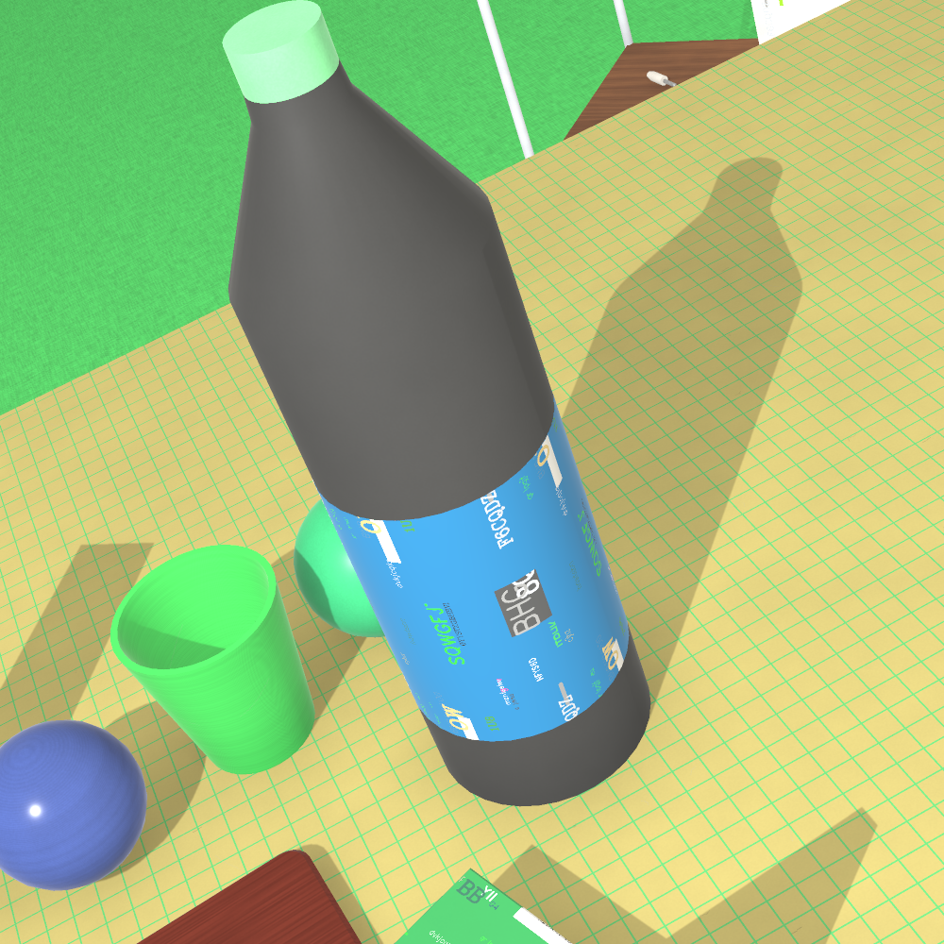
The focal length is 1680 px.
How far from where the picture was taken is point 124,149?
317.1cm

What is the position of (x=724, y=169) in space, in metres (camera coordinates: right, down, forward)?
(0.141, -0.169, 0.938)

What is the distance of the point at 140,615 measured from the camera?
689mm

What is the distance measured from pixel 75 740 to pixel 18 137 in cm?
290.2

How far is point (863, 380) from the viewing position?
2.536 ft

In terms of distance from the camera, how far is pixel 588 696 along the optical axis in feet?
2.027

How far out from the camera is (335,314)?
0.497 metres

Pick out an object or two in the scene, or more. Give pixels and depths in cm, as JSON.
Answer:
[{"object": "cup", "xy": [234, 687], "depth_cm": 65.7}]

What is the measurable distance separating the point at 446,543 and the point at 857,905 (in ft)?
0.619

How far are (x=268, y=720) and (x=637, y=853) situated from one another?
161mm

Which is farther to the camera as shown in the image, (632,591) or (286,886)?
(632,591)

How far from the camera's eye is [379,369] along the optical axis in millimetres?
507

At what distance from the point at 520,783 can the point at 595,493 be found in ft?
0.573

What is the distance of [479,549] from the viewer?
1.831ft

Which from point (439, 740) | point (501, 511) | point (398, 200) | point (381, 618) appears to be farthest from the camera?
point (439, 740)

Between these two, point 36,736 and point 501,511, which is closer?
point 501,511

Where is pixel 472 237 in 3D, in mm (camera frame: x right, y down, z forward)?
(0, -71, 509)

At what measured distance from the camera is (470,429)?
1.740 ft
